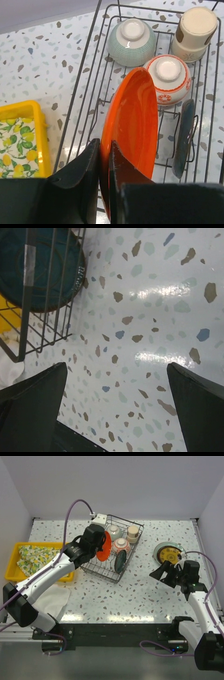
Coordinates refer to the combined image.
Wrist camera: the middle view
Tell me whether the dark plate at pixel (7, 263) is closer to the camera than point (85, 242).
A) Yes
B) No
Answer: A)
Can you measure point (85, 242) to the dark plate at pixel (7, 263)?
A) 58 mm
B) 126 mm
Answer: B)
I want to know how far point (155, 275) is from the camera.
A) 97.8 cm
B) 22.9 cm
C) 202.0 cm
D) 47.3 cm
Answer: B)
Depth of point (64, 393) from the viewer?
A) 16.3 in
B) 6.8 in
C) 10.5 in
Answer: A)
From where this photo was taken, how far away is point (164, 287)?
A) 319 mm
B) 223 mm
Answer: B)
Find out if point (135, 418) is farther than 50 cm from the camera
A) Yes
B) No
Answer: B)
